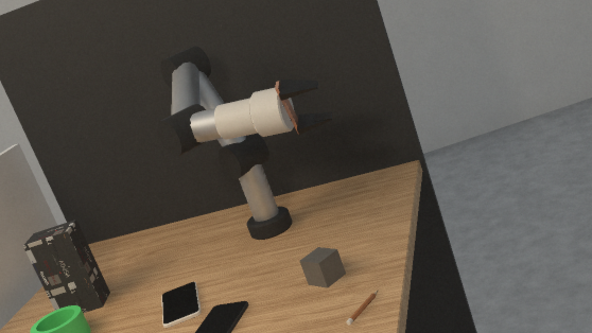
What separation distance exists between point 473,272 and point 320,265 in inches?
61.94

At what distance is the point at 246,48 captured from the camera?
5.658 feet

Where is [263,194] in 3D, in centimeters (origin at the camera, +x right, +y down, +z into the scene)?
(-6.6, 5.8, 158.7)

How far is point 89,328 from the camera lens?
145.1cm

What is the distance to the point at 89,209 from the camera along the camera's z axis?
194.8 centimetres

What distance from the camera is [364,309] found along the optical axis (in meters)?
1.181

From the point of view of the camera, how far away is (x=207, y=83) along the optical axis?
158.3cm

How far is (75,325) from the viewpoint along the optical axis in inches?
55.47

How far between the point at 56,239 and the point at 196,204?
1.470 ft

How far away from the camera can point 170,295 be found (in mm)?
1466

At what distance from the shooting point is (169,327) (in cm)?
135.1

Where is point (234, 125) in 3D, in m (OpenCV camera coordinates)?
(-0.105, -0.070, 1.341)

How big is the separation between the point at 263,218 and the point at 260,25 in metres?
0.426

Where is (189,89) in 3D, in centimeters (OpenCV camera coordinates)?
(-20.2, -14.6, 147.5)

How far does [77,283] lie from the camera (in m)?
1.530
